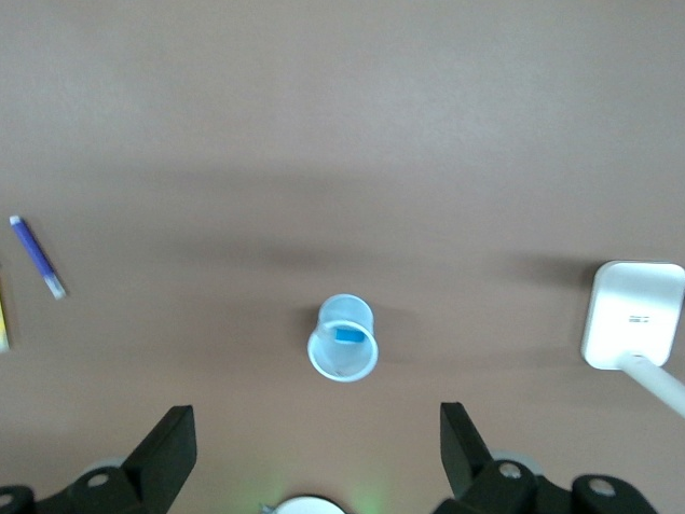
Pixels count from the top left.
- If I'm looking through this camera, how far away is the blue marker at <347, 334>? Roughly is fine. Reply in plain English.
- The blue marker at <347, 334> has a depth from the camera of 63 cm.
- Give me the difference in range between the spot at <185, 357> and the spot at <644, 114>, the first being farther. Roughly is fine. Reply in plain English.
- Compared with the spot at <644, 114>, the spot at <185, 357> is farther from the lens by 14 cm.
- What's the depth of the spot at <375, 47> in this frame? Roughly is fine. Reply in plain English.
- The depth of the spot at <375, 47> is 54 cm.
- Ranking the spot at <149, 351> and the spot at <555, 112> by distance from the camera, which comes out farther? Reply in plain English.
- Given the spot at <149, 351> and the spot at <555, 112>, the farther one from the lens is the spot at <149, 351>.
